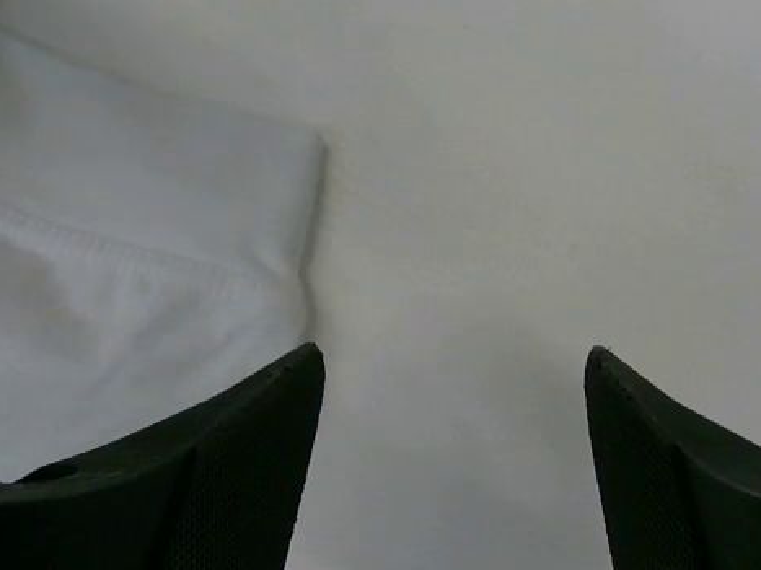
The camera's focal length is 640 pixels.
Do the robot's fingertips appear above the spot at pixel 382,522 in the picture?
Yes.
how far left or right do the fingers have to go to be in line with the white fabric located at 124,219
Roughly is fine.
The lateral shift required before the jaws line up with the white fabric located at 124,219 is 12 cm to the left.
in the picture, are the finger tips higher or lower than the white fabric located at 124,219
In the picture, the finger tips appear lower than the white fabric located at 124,219.
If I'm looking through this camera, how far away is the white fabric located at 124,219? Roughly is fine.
From the lens, the white fabric located at 124,219 is about 23 cm away.
